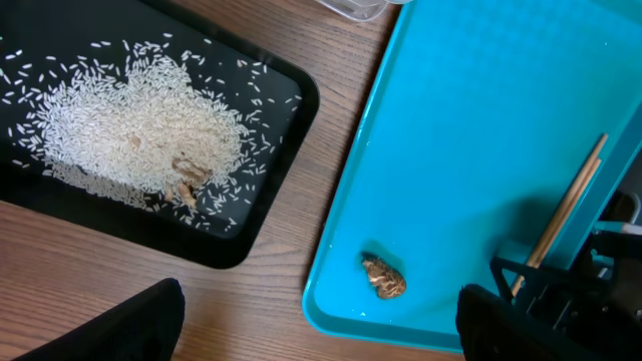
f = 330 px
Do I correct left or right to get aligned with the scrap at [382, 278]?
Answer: right
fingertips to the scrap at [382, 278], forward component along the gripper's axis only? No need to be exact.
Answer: approximately 18 cm
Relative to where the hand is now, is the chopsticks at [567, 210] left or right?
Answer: right
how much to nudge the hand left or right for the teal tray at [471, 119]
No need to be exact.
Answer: right 15 cm
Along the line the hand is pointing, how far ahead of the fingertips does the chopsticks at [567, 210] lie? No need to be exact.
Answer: approximately 25 cm
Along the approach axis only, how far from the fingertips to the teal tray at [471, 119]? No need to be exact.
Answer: approximately 24 cm
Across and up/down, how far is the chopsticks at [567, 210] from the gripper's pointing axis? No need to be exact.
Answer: right 28 cm and down 12 cm
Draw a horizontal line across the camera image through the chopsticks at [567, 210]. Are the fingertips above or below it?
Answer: below
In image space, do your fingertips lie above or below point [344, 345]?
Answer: above
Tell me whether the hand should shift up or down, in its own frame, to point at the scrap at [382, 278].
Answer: down
